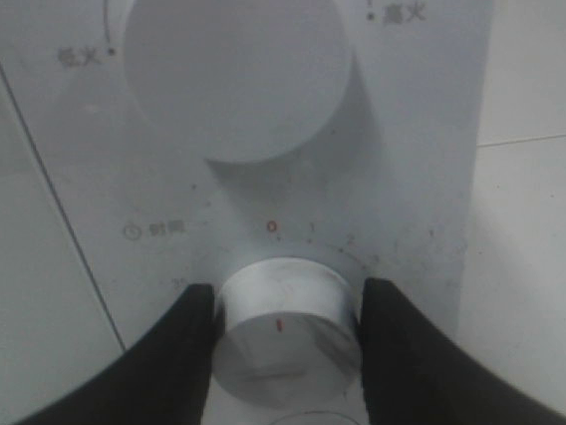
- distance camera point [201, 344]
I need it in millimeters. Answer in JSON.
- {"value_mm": 104}
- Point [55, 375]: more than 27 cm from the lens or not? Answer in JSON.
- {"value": false}
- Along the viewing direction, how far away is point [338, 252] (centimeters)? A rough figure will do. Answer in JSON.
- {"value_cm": 12}
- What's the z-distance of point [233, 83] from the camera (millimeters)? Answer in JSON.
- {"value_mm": 80}
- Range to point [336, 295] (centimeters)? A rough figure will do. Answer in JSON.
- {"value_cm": 12}
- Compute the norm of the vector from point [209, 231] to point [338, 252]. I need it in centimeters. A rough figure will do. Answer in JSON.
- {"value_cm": 3}
